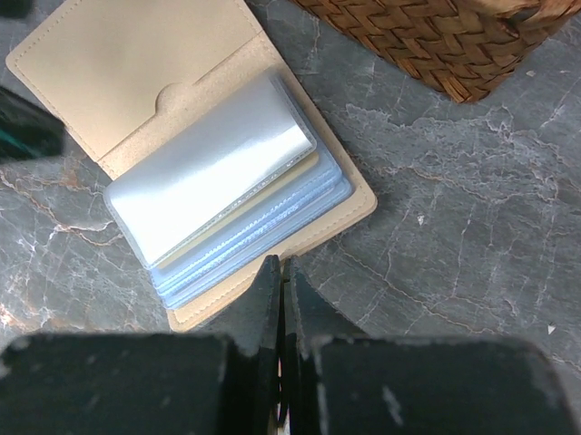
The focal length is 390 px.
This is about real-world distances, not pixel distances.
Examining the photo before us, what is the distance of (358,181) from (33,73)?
153mm

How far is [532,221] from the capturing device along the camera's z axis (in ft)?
0.55

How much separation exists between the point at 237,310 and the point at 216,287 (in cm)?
7.5

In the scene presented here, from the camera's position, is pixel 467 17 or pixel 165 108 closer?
pixel 467 17

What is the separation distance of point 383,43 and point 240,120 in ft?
0.21

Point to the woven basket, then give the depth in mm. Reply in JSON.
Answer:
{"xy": [439, 36], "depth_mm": 126}

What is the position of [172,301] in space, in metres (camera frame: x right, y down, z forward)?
(-0.050, 0.036, 0.166)

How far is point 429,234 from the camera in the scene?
0.17 meters

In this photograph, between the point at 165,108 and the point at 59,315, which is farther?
the point at 59,315

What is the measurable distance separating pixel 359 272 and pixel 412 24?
0.10 m

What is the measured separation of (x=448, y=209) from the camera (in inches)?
6.82

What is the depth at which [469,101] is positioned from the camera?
16.5cm

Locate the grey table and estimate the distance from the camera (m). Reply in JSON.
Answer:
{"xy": [523, 226], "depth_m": 0.168}

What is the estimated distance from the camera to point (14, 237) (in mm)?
218

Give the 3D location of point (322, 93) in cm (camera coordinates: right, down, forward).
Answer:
(1.5, -5.7, 18.0)

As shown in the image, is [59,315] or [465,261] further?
[59,315]

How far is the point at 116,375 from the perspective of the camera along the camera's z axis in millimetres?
32

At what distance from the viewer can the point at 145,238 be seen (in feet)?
0.54

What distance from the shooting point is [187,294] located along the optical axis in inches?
6.49
